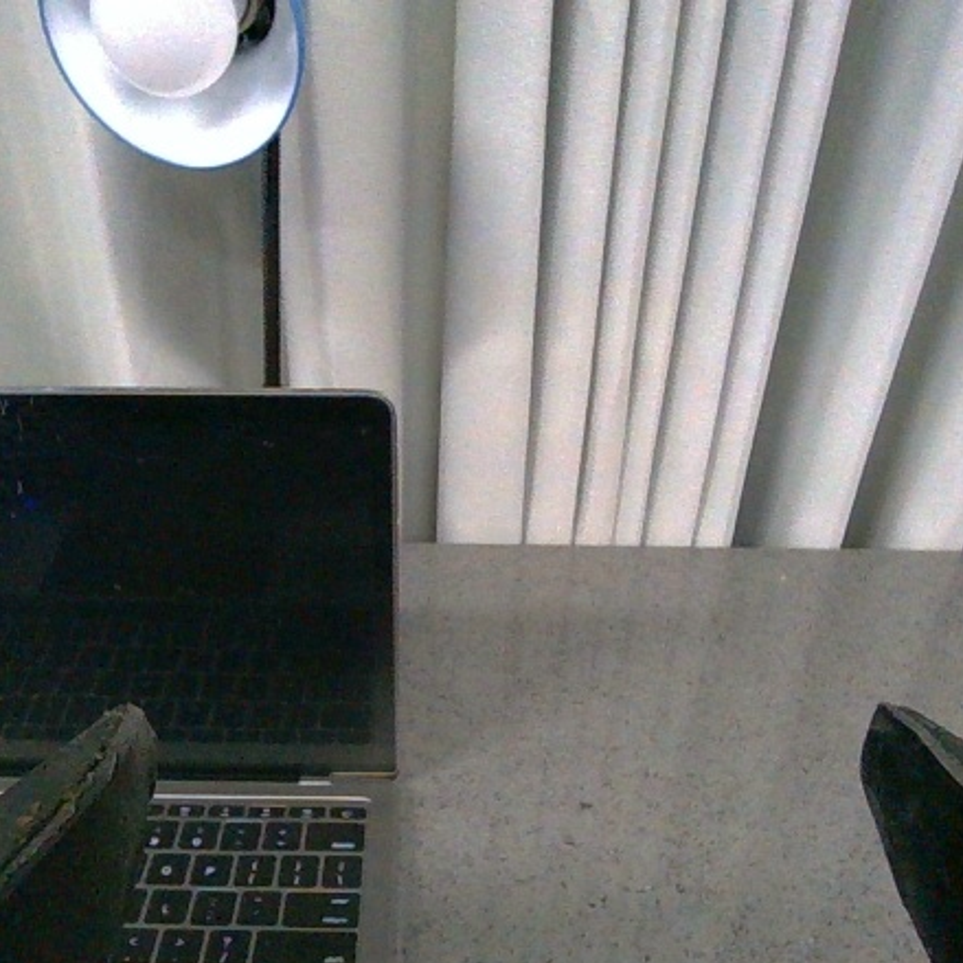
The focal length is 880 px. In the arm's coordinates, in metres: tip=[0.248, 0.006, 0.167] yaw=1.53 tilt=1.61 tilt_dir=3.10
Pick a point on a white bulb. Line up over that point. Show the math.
White bulb: at (167, 34)
Spot straight below the gripper: below the picture
Error right in the picture ≈ -0.109 m
Error up in the picture ≈ 0.326 m
Picture right, in the arm's axes = (cos(yaw), sin(yaw)) = (cos(1.53), sin(1.53)) = (0.041, 0.999)
Picture up, in the arm's axes = (-sin(yaw), cos(yaw)) = (-0.999, 0.041)
Move = error right × picture right + error up × picture up = -0.109 × (0.041, 0.999) + 0.326 × (-0.999, 0.041) = (-0.330, -0.096) m
Goal = tip + move = (0.248, 0.006) + (-0.330, -0.096) = (-0.082, -0.090) m
Distance to move = √((-0.330)² + (-0.096)²) = 0.344 m
Lined up already (within 0.02 m)? 0.344 ≥ 0.02, so no
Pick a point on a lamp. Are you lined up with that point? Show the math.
Lamp: at (172, 77)
Spot straight below the gripper: below the picture
Error right in the picture ≈ -0.110 m
Error up in the picture ≈ 0.328 m
Picture right, in the arm's axes = (cos(yaw), sin(yaw)) = (cos(1.53), sin(1.53)) = (0.041, 0.999)
Picture up, in the arm's axes = (-sin(yaw), cos(yaw)) = (-0.999, 0.041)
Move = error right × picture right + error up × picture up = -0.110 × (0.041, 0.999) + 0.328 × (-0.999, 0.041) = (-0.332, -0.096) m
Goal = tip + move = (0.248, 0.006) + (-0.332, -0.096) = (-0.084, -0.090) m
Distance to move = √((-0.332)² + (-0.096)²) = 0.346 m
Lined up (within 0.02 m)? 0.346 ≥ 0.02, so no
